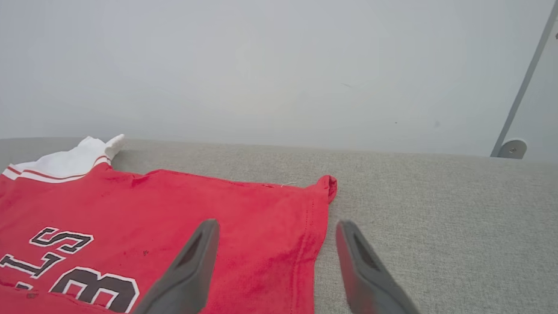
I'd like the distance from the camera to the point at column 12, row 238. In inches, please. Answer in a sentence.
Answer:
It's 11.3 in away.
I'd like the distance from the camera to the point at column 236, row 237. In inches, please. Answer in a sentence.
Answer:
It's 10.1 in away.
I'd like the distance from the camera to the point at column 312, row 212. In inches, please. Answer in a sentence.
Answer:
It's 10.1 in away.
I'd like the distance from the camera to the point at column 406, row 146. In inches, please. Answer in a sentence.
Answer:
It's 21.1 in away.
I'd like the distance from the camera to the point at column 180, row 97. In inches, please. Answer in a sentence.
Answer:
It's 22.5 in away.
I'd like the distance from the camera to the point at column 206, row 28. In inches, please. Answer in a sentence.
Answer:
It's 19.0 in away.
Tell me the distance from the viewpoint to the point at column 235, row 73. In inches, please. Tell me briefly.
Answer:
Maybe 20.4 in.
